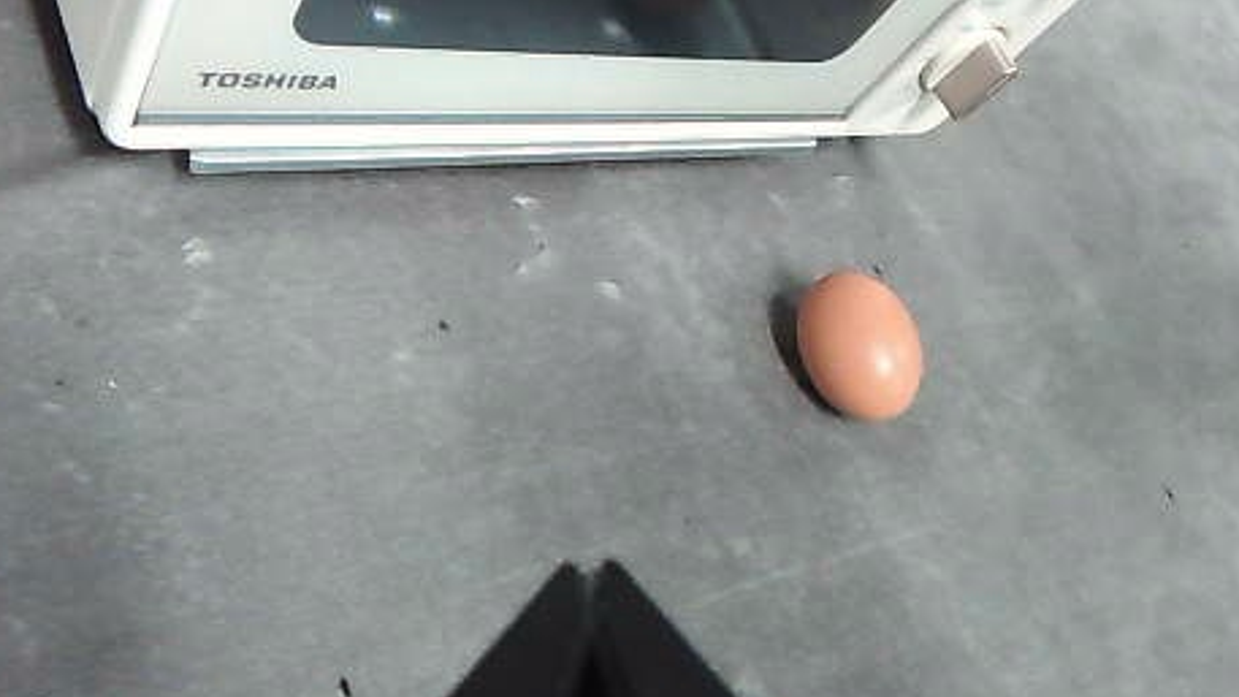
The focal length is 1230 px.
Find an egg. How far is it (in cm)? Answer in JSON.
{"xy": [858, 340], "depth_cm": 46.2}
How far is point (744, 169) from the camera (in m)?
0.530
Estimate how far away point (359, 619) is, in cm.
33.8
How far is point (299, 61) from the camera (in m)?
0.348
